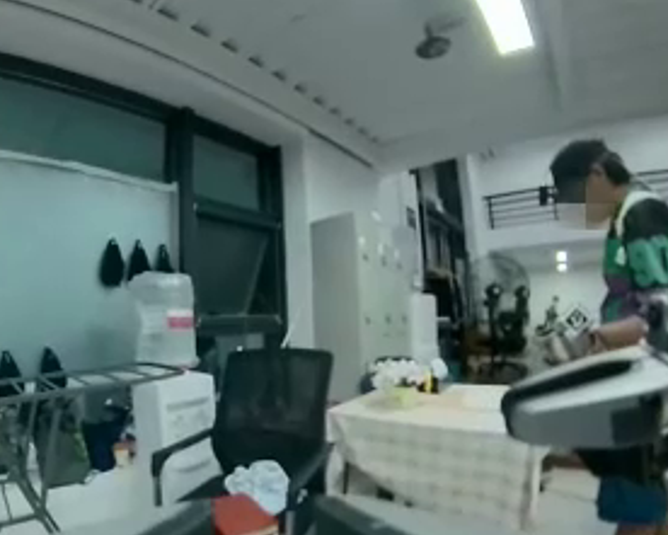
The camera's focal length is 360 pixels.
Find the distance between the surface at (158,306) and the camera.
1.47 m.
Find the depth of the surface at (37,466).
1.10 m, roughly.
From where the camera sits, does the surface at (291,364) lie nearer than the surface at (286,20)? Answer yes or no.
yes
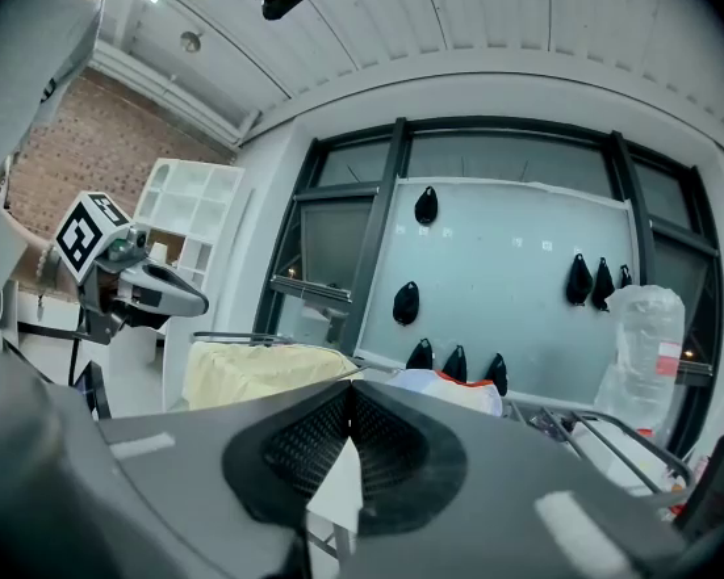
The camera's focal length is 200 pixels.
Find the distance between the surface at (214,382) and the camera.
0.39 m.
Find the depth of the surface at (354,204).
1.48 m, roughly.
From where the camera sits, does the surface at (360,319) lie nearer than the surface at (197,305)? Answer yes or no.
no
